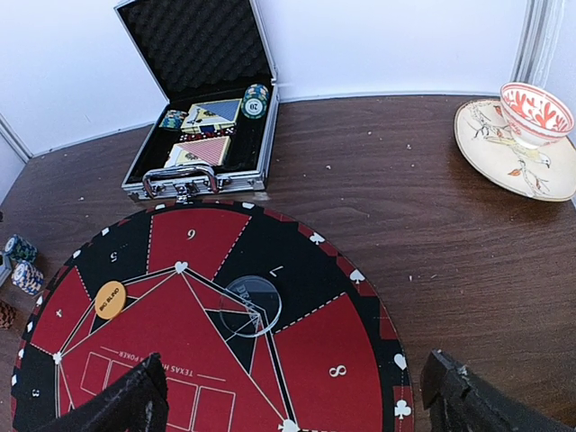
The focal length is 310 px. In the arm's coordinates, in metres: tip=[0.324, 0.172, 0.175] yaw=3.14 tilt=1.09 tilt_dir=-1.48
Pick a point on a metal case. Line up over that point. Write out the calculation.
Metal case: pixel (184, 182)
Where the gripper would land: (331, 401)
Gap right in the picture ≈ -0.161 m
Gap up in the picture ≈ 0.246 m
Picture right, in the arm's axes = (cos(yaw), sin(yaw)) = (cos(3.14), sin(3.14)) = (-1.000, 0.002)
Picture up, in the arm's axes = (-sin(yaw), cos(yaw)) = (-0.002, -1.000)
Move = gap right · picture right + gap up · picture up = -0.161 · (-1.000, 0.002) + 0.246 · (-0.002, -1.000) = (0.161, -0.246) m
Target = tip + move = (0.324, 0.172) + (0.161, -0.246) = (0.485, -0.074) m
Distance to move = √(0.161² + (-0.246)²) = 0.294 m
Already lined up (within 0.02 m)? 0.294 ≥ 0.02, so no
